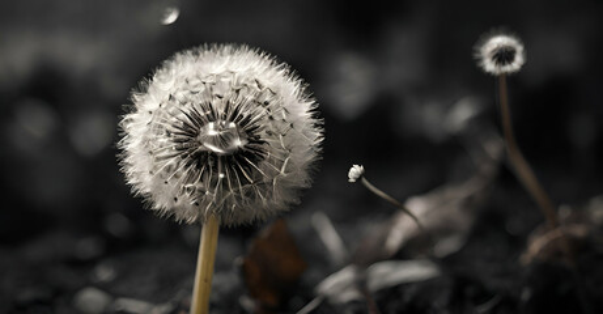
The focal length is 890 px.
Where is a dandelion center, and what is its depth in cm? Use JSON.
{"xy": [223, 138], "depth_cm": 21.5}
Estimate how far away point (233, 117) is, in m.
0.220
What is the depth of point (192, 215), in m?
0.214
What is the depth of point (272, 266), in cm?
24.5
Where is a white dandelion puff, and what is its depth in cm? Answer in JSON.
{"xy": [220, 136], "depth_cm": 21.5}
